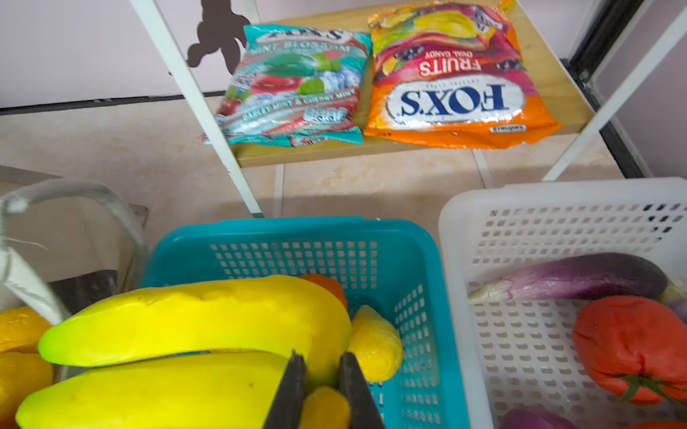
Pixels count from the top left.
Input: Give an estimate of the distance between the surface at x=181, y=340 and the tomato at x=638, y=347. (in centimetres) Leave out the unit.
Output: 31.1
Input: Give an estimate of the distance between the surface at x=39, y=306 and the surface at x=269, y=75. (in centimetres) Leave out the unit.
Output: 21.3
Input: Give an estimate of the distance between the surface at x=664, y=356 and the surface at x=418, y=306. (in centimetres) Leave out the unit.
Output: 16.9
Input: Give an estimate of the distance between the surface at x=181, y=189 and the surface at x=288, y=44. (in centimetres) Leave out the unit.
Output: 28.9
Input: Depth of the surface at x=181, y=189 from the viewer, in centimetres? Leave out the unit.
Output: 43.6
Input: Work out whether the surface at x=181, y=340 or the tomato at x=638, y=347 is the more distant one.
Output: tomato at x=638, y=347
